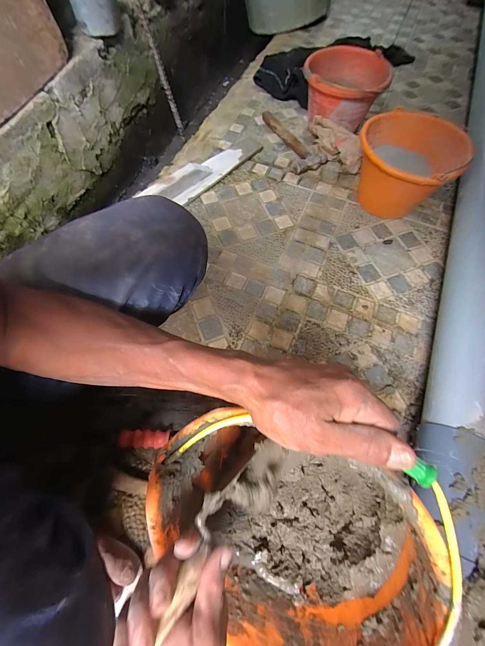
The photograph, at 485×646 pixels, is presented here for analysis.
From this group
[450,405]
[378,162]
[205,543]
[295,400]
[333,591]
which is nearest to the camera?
[295,400]

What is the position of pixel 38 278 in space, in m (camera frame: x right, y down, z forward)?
(-0.207, -0.045, 0.279)

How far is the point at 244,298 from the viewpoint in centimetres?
65.3

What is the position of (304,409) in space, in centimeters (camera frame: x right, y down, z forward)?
(4.6, 6.4, 20.2)

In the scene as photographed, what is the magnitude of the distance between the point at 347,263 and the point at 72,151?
0.827m

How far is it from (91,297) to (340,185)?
2.658ft

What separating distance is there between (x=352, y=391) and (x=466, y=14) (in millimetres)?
2116

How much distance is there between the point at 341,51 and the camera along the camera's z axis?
0.840 metres

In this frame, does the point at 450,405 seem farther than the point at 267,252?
No

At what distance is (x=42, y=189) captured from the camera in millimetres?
760

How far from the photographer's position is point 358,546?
333mm

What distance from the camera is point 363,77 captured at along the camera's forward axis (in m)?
0.865

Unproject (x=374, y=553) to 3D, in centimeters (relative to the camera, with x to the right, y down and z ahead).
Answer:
(15.0, 26.3, 31.0)

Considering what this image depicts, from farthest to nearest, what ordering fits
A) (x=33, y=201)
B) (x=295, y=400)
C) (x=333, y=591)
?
(x=33, y=201)
(x=333, y=591)
(x=295, y=400)

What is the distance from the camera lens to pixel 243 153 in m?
0.857

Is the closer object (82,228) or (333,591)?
(82,228)

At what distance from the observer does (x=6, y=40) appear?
0.599 meters

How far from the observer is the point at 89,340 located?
0.238 metres

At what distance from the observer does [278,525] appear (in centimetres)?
39.1

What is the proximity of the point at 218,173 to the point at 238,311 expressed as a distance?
0.455 m

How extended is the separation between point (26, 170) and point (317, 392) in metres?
0.890

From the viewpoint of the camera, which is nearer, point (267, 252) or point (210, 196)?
point (267, 252)

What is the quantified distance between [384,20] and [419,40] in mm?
227
